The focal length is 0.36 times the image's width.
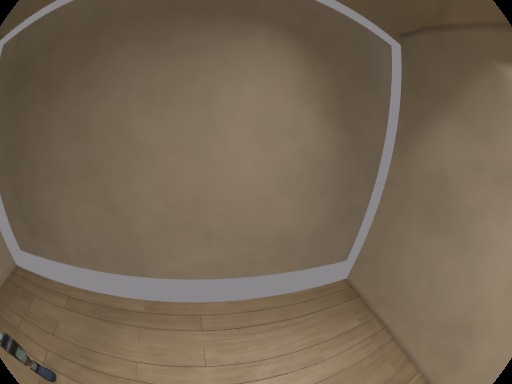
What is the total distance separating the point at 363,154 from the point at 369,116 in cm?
33.8

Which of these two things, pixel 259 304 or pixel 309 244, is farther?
pixel 309 244

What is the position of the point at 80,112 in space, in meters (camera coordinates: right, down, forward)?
(-1.158, -0.525, 0.733)

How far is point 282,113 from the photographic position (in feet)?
3.61

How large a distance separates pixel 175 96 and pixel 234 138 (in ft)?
1.48

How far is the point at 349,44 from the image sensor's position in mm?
986

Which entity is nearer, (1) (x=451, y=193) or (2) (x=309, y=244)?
(1) (x=451, y=193)

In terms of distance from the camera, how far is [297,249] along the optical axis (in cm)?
156.3

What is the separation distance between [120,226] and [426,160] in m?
2.22

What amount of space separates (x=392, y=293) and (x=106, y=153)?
2307 mm

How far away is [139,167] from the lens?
39.19 inches

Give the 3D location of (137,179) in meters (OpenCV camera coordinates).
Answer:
(-0.766, -0.081, 1.017)

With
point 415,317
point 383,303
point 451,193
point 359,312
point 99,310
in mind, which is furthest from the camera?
point 359,312

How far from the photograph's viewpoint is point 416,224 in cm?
92.5

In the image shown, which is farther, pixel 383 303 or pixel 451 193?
pixel 383 303

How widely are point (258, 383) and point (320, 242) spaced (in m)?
1.29

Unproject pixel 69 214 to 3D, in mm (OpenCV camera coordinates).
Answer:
(-1501, 181, 925)

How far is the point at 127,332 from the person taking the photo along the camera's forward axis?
77.2 centimetres

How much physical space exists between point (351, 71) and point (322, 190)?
100.0cm

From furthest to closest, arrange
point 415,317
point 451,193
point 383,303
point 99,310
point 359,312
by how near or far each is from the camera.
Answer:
point 359,312, point 383,303, point 99,310, point 415,317, point 451,193

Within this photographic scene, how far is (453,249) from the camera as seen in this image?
610mm

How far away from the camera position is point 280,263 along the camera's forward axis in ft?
5.18

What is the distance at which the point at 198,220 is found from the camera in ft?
4.03
